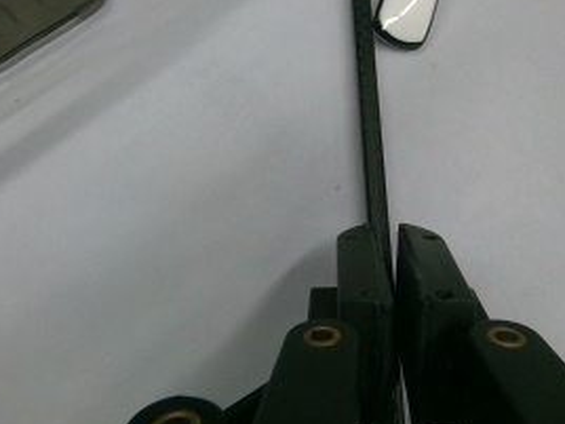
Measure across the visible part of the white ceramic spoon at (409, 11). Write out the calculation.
Real size ~ 1.6 cm
Edges: (381, 4), (432, 17)
Size in the image = sqrt((432 - 381)**2 + (17 - 4)**2) = 53 px
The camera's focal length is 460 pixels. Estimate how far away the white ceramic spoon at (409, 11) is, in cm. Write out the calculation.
Depth = focal length * real size / size in the image = 460 * 1.6 / 53 = 13.9 cm
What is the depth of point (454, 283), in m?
0.079
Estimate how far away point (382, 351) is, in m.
0.078
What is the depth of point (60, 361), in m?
0.104
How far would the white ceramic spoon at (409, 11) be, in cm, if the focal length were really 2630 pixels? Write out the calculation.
Depth = focal length * real size / size in the image = 2630 * 1.6 / 53 = 79.4 cm
